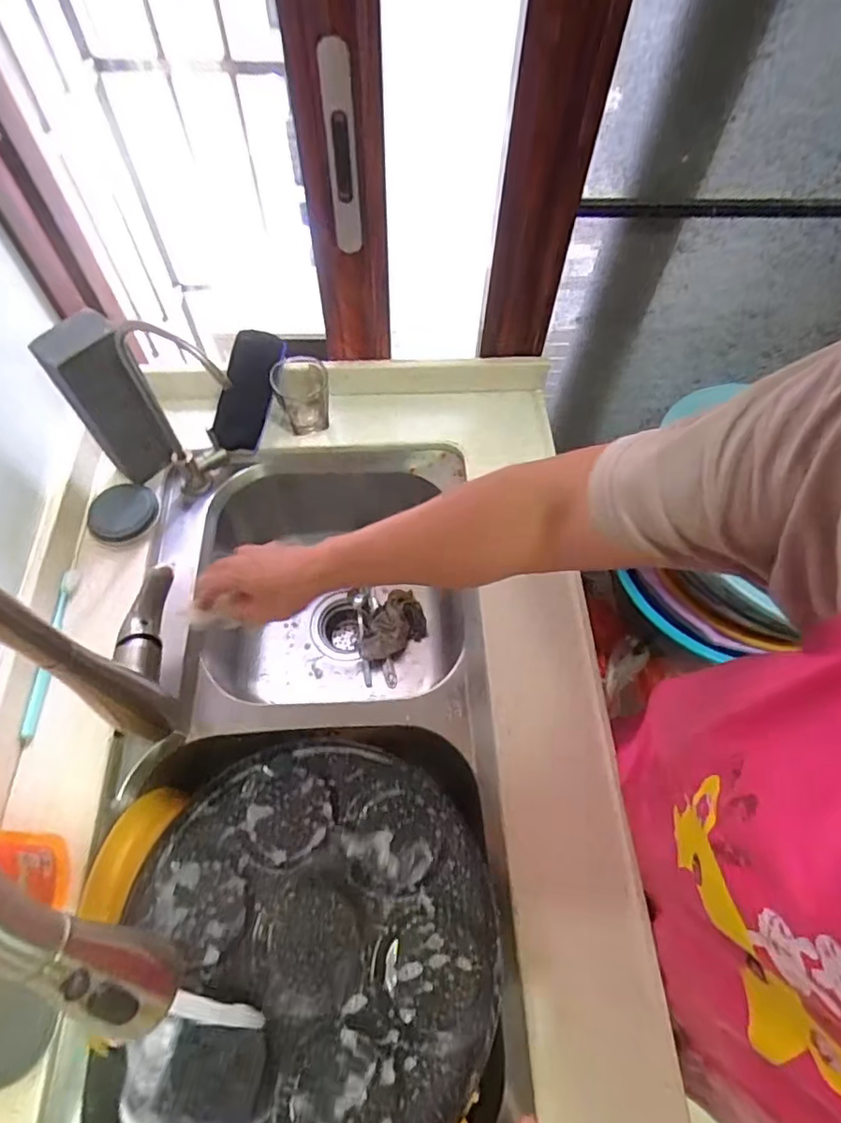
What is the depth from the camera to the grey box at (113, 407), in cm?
65.9
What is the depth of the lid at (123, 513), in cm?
70.7
